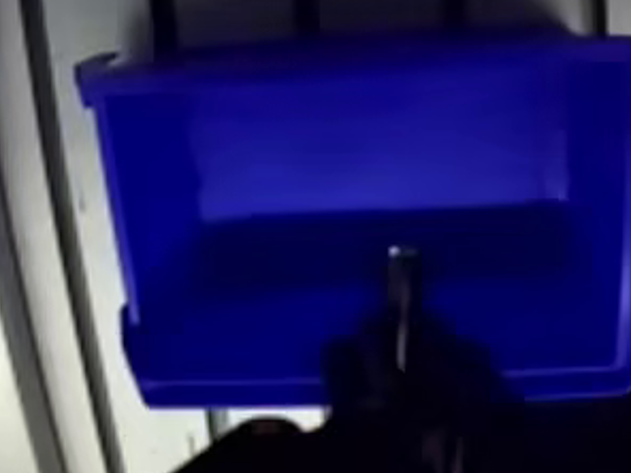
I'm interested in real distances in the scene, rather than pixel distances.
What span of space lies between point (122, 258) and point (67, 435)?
0.12 m

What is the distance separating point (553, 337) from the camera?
0.25 meters

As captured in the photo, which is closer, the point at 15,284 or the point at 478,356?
the point at 478,356

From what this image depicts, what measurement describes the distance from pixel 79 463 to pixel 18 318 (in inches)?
2.97

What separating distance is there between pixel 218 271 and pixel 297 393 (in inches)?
2.65

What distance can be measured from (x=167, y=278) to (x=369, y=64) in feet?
0.38

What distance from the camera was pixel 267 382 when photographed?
0.798ft

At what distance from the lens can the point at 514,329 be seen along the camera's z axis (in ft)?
0.83

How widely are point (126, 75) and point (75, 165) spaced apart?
93 mm

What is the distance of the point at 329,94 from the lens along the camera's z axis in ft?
0.92

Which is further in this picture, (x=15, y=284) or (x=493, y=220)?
(x=15, y=284)

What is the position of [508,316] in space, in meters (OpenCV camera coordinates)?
(0.063, 0.026, 0.261)

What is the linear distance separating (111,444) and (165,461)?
0.084ft

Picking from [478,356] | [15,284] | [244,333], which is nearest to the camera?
[478,356]

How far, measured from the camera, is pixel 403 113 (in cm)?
28.0

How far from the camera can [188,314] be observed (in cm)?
27.6

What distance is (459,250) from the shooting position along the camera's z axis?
0.29m

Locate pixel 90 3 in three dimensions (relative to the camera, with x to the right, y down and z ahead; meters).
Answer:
(-0.079, -0.084, 0.277)

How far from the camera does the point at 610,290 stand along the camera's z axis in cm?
23.8

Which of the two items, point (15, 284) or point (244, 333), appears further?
point (15, 284)

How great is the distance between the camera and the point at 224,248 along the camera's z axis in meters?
0.30

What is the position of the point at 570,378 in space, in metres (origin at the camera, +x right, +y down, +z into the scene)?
(0.076, 0.042, 0.233)

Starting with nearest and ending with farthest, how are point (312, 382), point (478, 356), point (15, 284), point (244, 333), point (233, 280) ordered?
point (478, 356)
point (312, 382)
point (244, 333)
point (233, 280)
point (15, 284)
